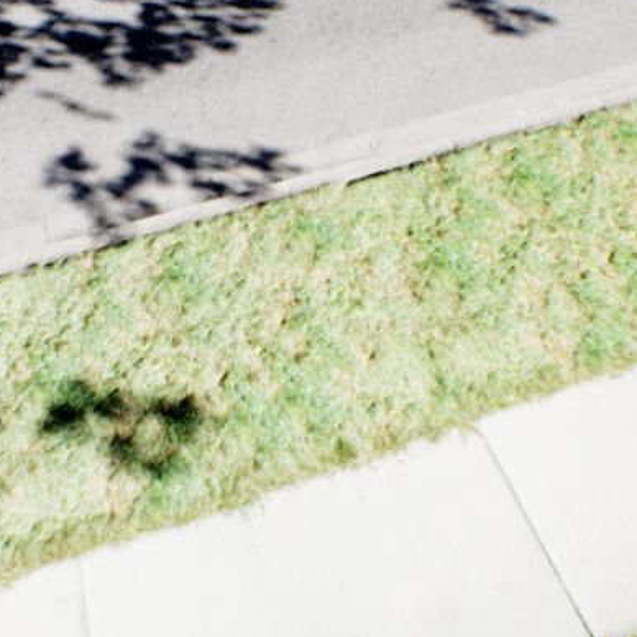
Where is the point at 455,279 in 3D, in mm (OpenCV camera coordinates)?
(877, -270, 3592)

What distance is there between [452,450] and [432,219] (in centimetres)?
162

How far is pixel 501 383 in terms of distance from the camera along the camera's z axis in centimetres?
326

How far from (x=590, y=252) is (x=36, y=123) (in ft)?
14.8

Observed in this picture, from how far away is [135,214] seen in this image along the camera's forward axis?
387cm

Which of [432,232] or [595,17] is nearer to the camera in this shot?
[432,232]

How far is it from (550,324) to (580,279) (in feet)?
1.38

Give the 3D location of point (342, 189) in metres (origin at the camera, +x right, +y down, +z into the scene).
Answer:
(0.16, -0.98, 3.93)

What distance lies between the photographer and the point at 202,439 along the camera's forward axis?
9.79 feet

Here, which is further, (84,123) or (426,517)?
(84,123)

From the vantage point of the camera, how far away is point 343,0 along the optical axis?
5.32 meters

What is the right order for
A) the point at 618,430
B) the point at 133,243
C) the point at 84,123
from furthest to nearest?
the point at 84,123 → the point at 133,243 → the point at 618,430

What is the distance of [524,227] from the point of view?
3.83 metres

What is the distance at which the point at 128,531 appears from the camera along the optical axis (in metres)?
2.73

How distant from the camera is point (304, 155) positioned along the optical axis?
425 centimetres

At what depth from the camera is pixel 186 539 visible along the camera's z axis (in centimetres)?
274

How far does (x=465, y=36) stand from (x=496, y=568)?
180 inches

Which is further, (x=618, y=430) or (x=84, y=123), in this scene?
(x=84, y=123)

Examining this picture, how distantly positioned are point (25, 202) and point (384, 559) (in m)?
3.56

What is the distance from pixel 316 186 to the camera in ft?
12.9

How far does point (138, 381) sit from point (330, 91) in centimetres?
311

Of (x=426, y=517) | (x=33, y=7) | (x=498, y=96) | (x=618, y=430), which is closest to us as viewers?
(x=426, y=517)

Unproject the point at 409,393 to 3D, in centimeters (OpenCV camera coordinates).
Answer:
(51, 42, 320)
